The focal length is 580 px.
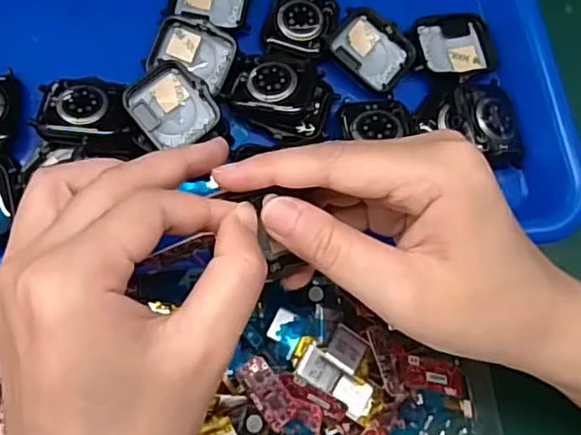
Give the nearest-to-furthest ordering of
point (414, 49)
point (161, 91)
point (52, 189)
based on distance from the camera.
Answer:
point (52, 189) → point (161, 91) → point (414, 49)

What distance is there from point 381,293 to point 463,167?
0.050m

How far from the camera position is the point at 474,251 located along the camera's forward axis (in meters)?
0.201

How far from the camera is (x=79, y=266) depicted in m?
0.160

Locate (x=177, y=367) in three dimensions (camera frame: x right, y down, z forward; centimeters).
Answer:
(-3.4, 4.3, 17.6)

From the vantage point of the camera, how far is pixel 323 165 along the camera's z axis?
201mm

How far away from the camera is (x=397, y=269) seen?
0.201 m

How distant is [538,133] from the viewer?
11.88 inches

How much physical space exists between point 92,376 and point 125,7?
226 millimetres

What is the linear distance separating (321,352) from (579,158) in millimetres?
154

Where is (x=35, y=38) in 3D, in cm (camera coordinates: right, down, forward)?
(-13.8, -9.6, 29.2)

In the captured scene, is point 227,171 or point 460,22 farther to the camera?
point 460,22

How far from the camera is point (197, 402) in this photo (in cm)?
18.0

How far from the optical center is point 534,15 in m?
0.307

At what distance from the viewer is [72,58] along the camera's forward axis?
29.7 centimetres

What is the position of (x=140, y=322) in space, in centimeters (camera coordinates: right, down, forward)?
(-4.5, 3.0, 17.4)

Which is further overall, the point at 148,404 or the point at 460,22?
the point at 460,22

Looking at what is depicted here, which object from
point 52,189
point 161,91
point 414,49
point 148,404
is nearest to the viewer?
point 148,404

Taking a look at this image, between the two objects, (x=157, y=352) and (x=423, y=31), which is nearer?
(x=157, y=352)

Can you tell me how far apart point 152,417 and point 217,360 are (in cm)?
2.4

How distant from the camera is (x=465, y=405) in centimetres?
28.2

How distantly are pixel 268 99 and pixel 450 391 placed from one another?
156mm

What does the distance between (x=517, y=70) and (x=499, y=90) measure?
13mm
